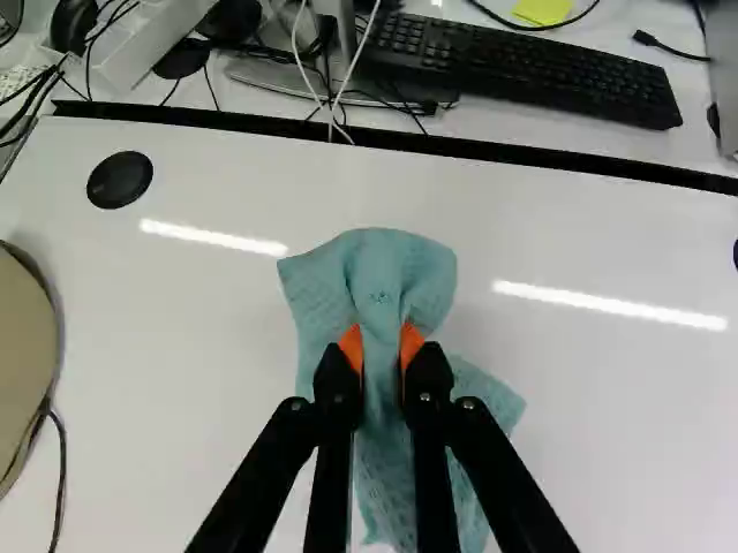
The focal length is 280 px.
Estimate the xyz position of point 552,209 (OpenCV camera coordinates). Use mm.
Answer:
(217, -97, 343)

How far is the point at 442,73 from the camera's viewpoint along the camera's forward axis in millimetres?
360

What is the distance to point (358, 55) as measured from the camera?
12.88 inches

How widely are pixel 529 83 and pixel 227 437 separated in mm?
552

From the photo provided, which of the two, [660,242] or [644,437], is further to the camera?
[660,242]

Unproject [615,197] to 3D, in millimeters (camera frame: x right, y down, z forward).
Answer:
(302, -113, 347)

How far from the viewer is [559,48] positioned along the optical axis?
380mm

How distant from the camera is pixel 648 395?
0.28 metres

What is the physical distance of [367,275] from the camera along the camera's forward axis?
0.493 feet

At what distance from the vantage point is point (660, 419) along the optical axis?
273 millimetres

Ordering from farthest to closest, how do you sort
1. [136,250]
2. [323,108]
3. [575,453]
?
[323,108], [136,250], [575,453]

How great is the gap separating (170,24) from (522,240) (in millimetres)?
585

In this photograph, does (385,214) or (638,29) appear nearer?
(385,214)

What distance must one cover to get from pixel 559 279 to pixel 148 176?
53.1 cm

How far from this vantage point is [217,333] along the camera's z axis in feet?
0.99

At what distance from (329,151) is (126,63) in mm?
315

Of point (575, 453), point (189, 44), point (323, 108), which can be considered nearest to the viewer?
point (575, 453)

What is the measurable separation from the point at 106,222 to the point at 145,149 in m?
0.12

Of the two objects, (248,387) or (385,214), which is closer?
(248,387)

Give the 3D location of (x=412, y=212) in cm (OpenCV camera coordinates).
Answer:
(4.1, -9.2, 34.3)

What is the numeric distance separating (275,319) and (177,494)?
18.7 centimetres

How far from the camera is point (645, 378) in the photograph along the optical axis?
285 mm

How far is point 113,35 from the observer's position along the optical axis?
0.37 metres
